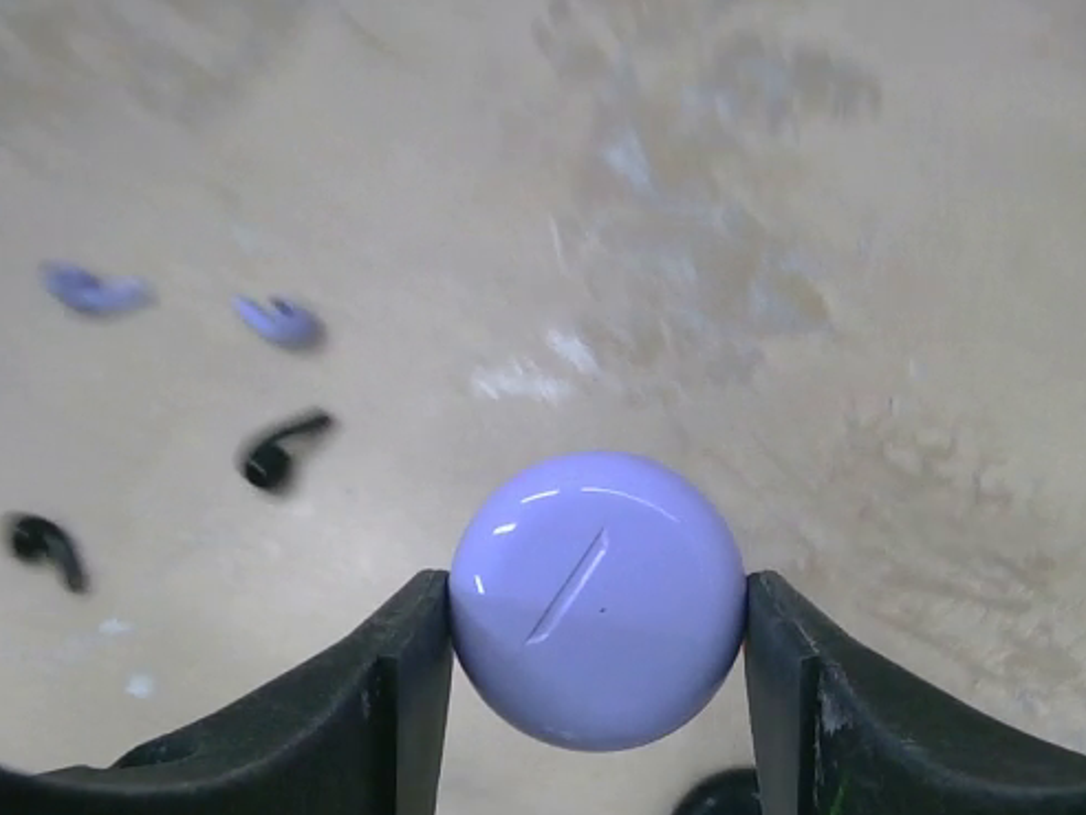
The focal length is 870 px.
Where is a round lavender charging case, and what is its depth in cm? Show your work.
Position in the image: (595, 569)
Endpoints: (596, 452), (596, 750)
Apparent size = 750 - 452 = 298 px
Physical size ~ 4.7 cm
Distance = focal length * physical size / apparent size = 870 * 4.7 / 298 = 13.7 cm
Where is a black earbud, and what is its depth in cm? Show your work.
Position in the image: (267, 463)
Endpoints: (254, 483), (309, 411)
Apparent size = sqrt((309 - 254)**2 + (483 - 411)**2) = 91 px
Physical size ~ 2.9 cm
Distance = focal length * physical size / apparent size = 870 * 2.9 / 91 = 27.7 cm
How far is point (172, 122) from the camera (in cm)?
32.2
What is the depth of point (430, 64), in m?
0.316
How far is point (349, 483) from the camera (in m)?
0.280
